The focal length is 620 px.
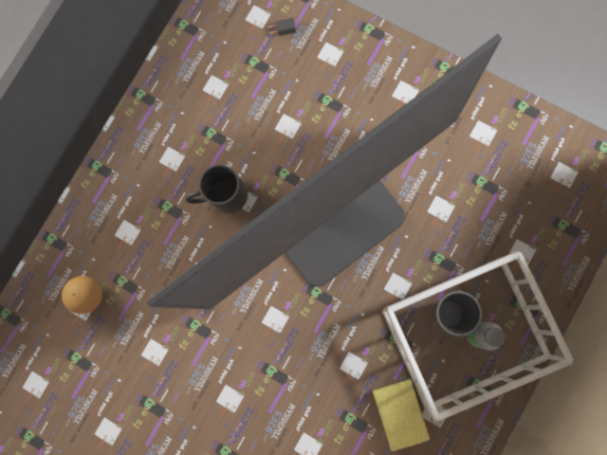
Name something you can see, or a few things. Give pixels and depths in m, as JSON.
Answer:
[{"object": "bottle", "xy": [487, 336], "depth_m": 0.983}, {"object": "monitor", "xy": [330, 197], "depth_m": 0.913}, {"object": "charger", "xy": [285, 27], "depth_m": 1.190}, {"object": "sponge", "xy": [400, 414], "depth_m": 1.076}]

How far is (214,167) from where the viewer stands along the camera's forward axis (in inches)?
42.99

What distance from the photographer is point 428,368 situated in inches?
43.61

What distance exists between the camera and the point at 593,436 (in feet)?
2.603

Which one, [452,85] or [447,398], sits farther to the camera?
[447,398]

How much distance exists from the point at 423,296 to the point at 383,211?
7.93 inches

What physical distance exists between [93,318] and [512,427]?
779 mm

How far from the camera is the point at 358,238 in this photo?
1.139 meters

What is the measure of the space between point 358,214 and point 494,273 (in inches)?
10.42

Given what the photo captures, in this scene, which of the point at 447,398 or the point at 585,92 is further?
the point at 585,92

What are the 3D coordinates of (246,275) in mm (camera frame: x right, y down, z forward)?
(-93, 77, 1009)

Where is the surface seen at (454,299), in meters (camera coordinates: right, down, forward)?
(0.264, 0.125, 1.089)

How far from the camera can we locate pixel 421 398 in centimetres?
109.1

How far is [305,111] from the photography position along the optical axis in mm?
1190

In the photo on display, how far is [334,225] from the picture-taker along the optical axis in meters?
1.145

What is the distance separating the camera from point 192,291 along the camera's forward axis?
832 millimetres

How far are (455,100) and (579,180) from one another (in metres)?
0.368

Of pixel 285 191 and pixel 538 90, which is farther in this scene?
pixel 538 90
